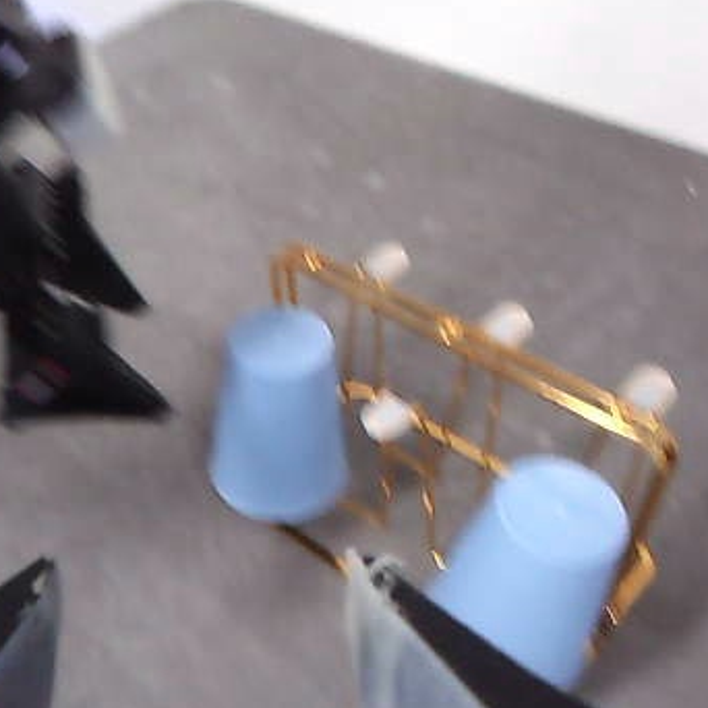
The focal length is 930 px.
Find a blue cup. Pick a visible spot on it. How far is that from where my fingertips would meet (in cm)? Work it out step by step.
Where the fingertips would meet: pixel (218, 581), depth ~ 13.4 cm
Blue cup: pixel (278, 466), depth ~ 50.7 cm
Ahead = object depth - fingertip depth = 50.7 - 13.4 = 37.3 cm
Right of the fingertips ~ 3.2 cm
Down from the fingertips ~ 1.0 cm
Total distance = sqrt(ahead**2 + right**2 + down**2) = sqrt(37.3**2 + 3.2**2 + 1.0**2) = 37.5 cm
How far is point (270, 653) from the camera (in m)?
0.54
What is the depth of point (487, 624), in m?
0.44
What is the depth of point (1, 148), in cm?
36.6
